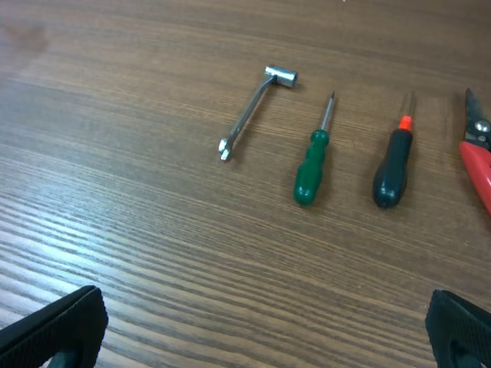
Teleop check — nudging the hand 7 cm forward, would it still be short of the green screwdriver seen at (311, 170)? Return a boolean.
True

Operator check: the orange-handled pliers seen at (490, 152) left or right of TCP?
right

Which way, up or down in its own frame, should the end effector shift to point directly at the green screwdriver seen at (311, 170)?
down

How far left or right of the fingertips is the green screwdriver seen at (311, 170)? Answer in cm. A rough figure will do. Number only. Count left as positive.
-3

